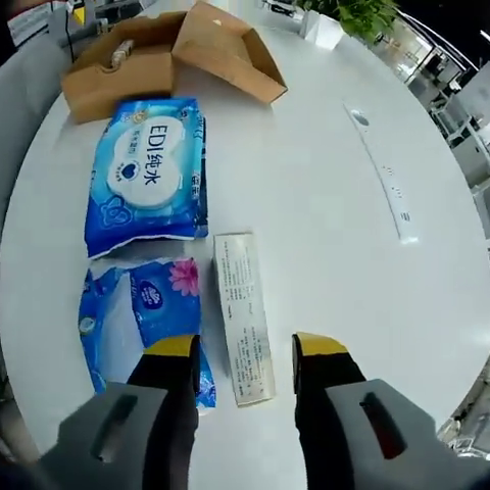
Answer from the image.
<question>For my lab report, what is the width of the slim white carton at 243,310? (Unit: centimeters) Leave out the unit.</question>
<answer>2.7</answer>
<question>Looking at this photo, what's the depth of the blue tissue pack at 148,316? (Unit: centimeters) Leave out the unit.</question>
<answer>12.3</answer>
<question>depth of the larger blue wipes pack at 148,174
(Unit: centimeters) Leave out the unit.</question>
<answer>17.3</answer>
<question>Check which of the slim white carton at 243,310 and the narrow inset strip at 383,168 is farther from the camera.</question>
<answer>narrow inset strip</answer>
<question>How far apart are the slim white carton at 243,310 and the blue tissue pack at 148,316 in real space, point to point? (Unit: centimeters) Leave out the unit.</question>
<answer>6.2</answer>
